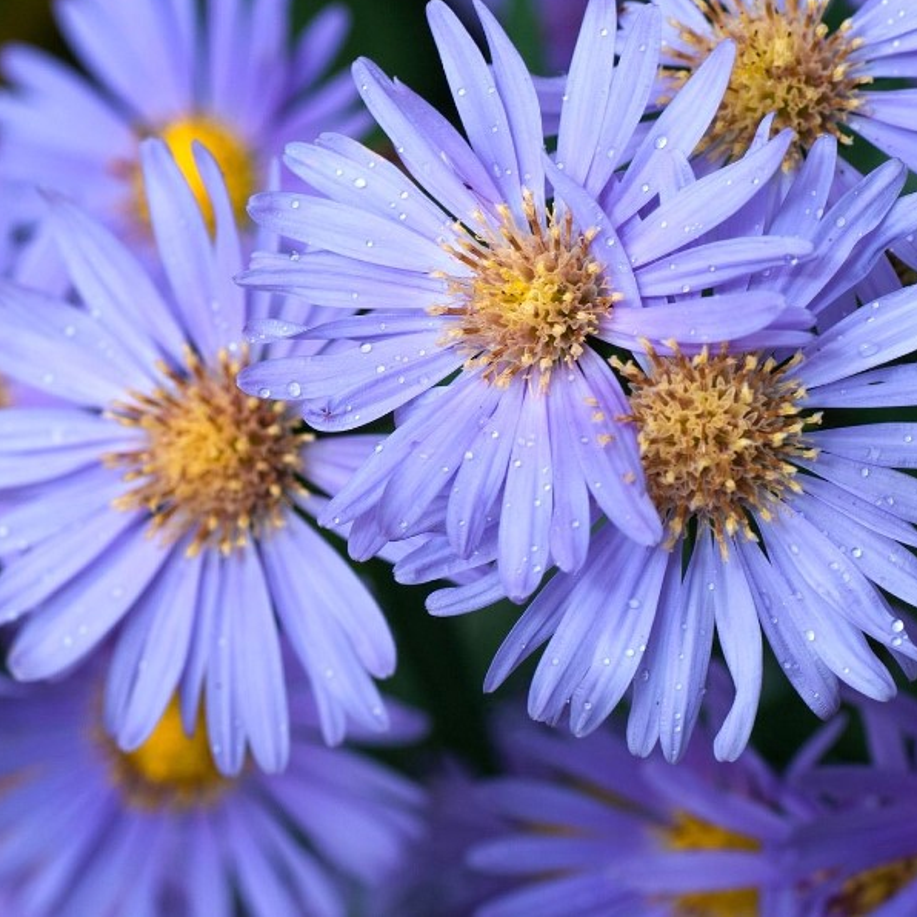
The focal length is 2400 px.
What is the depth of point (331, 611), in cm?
13.2
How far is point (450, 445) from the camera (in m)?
0.120
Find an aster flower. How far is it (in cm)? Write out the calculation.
Location: (163, 491)
Edges: (62, 205), (265, 768)
Size in the image = sqrt((265 - 62)**2 + (768 - 205)**2) = 598 px
Actual size ~ 3.4 cm
Depth = focal length * actual size / size in the image = 2400 * 3.4 / 598 = 13.6 cm
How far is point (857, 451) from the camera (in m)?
0.122
